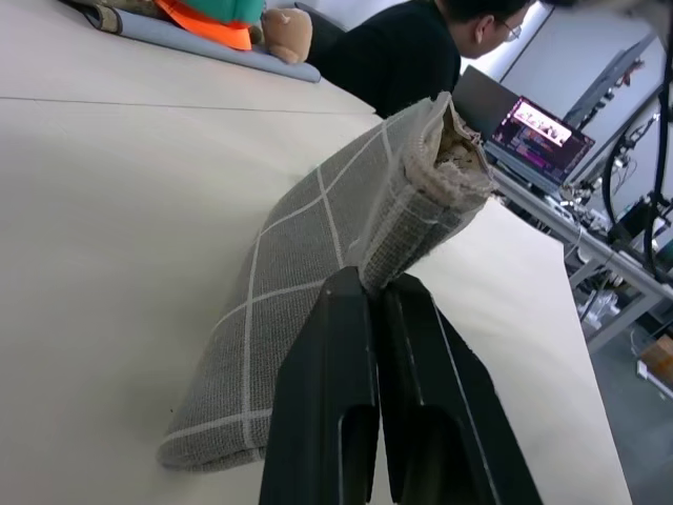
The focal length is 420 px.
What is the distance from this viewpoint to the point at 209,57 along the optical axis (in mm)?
466

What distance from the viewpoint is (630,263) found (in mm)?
1138

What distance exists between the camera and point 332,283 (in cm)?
7.9

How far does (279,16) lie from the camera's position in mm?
515

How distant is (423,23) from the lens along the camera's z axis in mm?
897

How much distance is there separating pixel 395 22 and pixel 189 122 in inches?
30.14

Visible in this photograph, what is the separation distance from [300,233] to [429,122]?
0.094 metres

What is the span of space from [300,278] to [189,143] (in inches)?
7.27

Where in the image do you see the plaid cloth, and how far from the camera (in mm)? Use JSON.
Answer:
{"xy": [291, 255], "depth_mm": 154}

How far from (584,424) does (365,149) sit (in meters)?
0.242

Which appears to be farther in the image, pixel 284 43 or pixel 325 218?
pixel 284 43

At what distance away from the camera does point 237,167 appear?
0.284 meters

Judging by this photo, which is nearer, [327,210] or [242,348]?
[242,348]

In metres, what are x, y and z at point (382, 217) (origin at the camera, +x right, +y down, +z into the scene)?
(0.008, -0.006, 0.074)

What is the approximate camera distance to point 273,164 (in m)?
0.319

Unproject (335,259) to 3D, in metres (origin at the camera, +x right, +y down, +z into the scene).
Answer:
(0.000, 0.002, 0.132)

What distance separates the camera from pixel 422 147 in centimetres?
7.1

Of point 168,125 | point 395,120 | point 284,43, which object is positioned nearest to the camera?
point 395,120
